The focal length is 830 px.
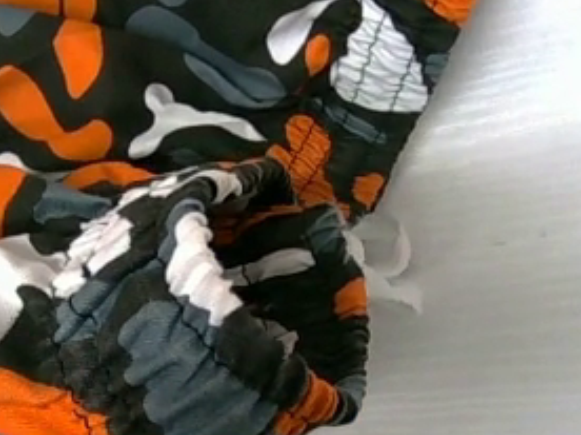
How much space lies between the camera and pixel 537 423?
0.825 feet

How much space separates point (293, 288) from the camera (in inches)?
5.80

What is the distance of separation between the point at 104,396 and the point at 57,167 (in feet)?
0.439

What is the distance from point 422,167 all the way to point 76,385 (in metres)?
0.147

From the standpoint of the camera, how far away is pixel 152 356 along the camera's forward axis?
0.108m

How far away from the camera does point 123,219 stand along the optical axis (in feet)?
0.388

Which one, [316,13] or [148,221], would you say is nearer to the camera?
[148,221]

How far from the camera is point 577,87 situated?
0.226 meters

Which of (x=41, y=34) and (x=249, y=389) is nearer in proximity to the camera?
(x=249, y=389)

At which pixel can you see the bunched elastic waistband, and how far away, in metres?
(205, 383), 0.107 metres

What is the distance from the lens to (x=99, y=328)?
11.1 centimetres

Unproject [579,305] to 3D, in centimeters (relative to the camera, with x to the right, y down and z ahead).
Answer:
(8.2, 2.6, 24.0)

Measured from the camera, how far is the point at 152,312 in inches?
4.28

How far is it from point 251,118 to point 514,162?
0.237 ft

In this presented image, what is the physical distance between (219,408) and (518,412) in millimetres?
168

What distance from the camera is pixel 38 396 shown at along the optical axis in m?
0.121

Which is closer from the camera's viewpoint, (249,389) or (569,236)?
(249,389)

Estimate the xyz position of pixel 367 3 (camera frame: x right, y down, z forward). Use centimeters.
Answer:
(1.7, -4.8, 20.0)
